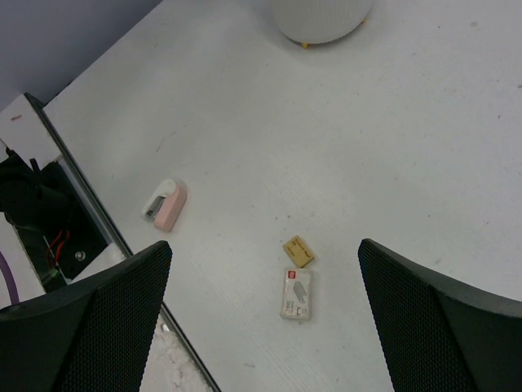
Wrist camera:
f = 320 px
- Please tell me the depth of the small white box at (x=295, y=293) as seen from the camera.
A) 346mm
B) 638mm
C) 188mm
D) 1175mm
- A
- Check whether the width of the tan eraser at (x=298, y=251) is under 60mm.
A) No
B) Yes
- B
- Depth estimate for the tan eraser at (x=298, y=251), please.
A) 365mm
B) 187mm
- A
